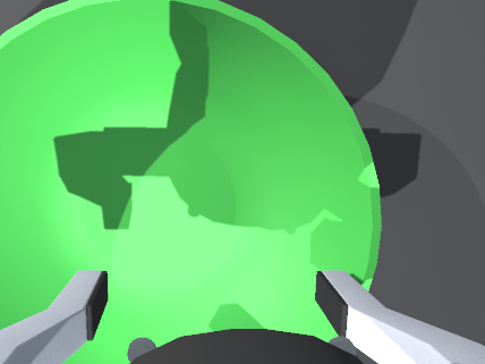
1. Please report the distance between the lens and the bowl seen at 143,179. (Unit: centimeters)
About 18.8 cm.
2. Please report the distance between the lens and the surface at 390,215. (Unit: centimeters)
About 20.6 cm.
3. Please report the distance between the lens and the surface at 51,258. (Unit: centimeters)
About 18.5 cm.
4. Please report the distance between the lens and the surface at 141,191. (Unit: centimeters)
About 18.9 cm.
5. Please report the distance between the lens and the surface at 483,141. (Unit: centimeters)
About 20.3 cm.
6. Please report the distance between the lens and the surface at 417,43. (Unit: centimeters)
About 19.2 cm.
